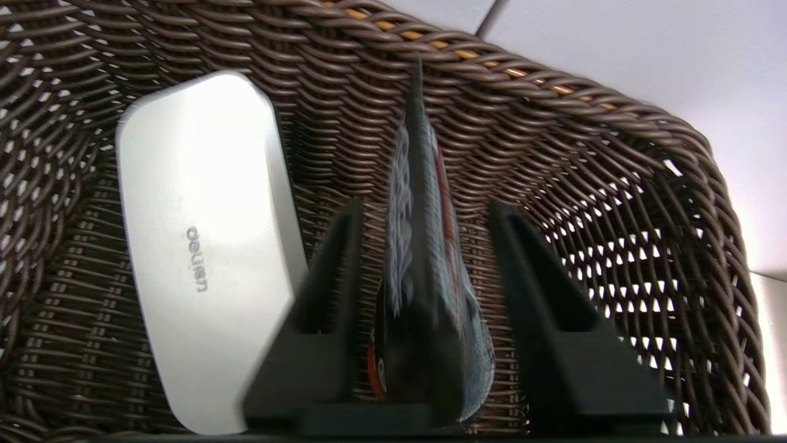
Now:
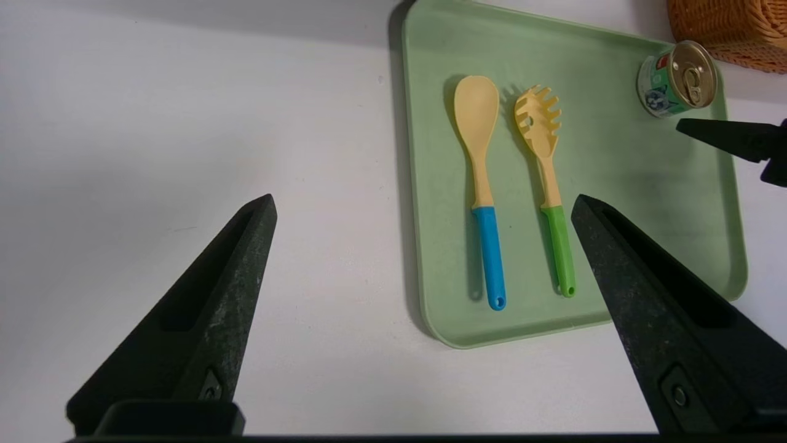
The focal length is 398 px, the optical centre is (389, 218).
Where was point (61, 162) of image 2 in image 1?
out of view
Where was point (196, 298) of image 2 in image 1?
on the gripper
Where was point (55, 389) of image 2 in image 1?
out of view
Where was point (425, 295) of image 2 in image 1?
out of view
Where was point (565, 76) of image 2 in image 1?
out of view
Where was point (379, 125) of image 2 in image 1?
out of view
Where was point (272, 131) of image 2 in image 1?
out of view
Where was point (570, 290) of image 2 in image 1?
out of view
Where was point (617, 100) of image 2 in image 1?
out of view
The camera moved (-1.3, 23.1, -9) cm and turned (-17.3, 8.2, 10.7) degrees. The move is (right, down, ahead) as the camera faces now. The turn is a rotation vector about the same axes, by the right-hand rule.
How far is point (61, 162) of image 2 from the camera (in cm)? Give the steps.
Match in image 1: out of view, so can't triangulate
Depth by eye ≈ 22.2 cm
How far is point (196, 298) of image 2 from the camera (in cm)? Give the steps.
Match in image 1: it moves with the camera, so can't triangulate
Depth by eye ≈ 8.1 cm
